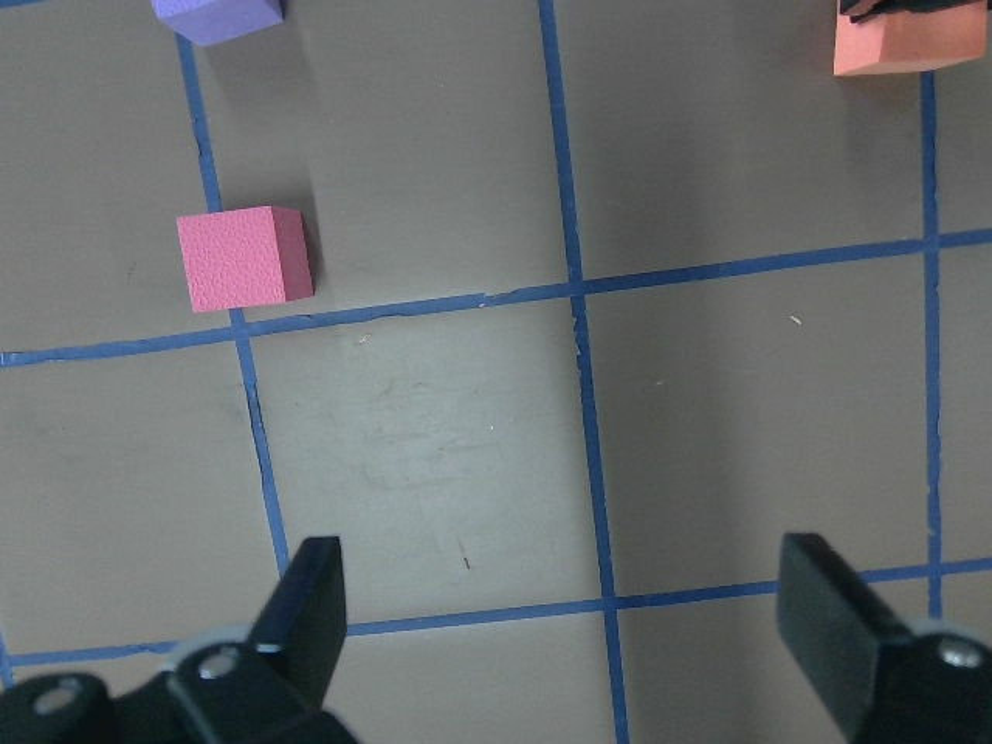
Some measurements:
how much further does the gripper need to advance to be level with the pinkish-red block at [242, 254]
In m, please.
0.297 m.
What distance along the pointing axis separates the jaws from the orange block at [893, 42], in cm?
29.6 cm.
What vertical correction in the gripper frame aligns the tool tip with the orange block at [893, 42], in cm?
Up by 16.8 cm.
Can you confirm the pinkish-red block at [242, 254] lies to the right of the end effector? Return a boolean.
False
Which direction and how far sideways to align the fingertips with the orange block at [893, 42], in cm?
Right by 20.0 cm.
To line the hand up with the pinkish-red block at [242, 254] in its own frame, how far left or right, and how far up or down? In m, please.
Left by 0.181 m, up by 0.048 m.
